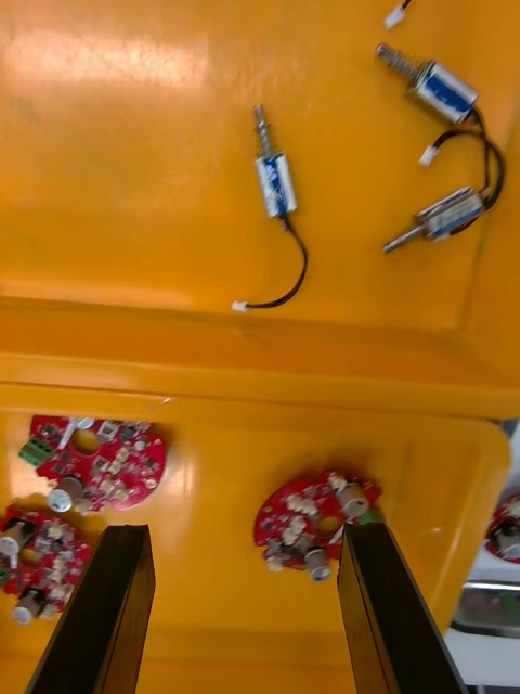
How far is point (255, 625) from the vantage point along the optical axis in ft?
1.125

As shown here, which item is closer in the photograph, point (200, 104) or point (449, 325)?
point (200, 104)

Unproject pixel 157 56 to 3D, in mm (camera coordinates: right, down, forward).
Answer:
(-45, -136, 205)

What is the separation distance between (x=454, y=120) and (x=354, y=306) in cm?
10.5

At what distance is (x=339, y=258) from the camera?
241mm

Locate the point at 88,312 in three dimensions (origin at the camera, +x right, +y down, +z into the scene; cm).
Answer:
(-9.1, -1.3, 24.0)

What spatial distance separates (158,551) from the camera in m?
0.312

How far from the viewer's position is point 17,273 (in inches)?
9.49

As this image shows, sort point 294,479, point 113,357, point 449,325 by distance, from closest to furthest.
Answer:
point 113,357 < point 449,325 < point 294,479

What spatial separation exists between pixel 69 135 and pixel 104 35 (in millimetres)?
49

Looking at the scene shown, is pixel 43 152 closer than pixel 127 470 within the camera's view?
Yes

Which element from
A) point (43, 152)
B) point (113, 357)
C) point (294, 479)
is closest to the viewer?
point (113, 357)

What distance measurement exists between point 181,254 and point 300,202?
7.1 cm

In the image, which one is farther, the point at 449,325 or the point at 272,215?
the point at 449,325

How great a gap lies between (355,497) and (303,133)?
21.6cm

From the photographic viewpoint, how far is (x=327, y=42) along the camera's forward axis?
8.02 inches

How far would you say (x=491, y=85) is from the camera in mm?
210

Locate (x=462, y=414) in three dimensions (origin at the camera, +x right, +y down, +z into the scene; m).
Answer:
(0.102, 0.037, 0.203)

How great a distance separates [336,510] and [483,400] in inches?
5.42

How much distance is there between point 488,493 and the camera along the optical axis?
21.9 cm

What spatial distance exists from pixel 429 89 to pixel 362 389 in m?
0.144

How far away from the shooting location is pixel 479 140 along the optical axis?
0.219m

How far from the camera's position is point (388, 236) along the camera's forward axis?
0.237 m
